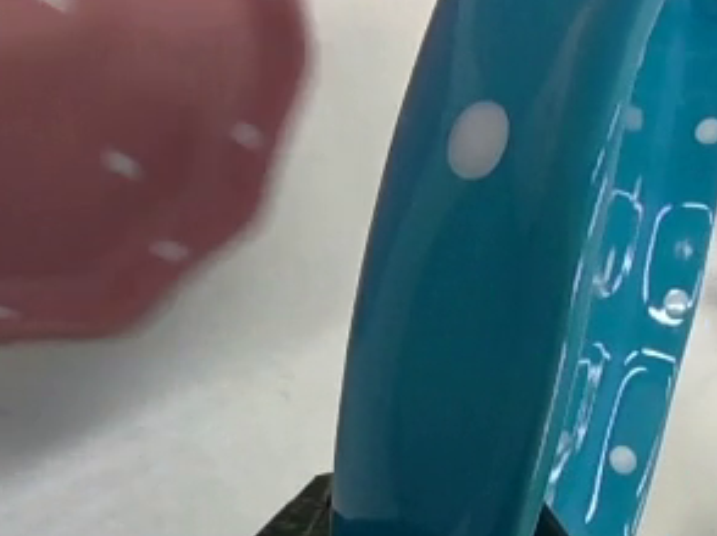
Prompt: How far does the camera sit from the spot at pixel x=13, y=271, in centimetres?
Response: 22.9 centimetres

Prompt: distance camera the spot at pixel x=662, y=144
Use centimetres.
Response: 23.6 centimetres

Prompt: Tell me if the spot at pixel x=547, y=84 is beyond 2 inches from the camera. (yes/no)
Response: Yes

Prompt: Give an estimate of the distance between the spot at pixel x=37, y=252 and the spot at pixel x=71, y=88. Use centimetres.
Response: 4.1 centimetres

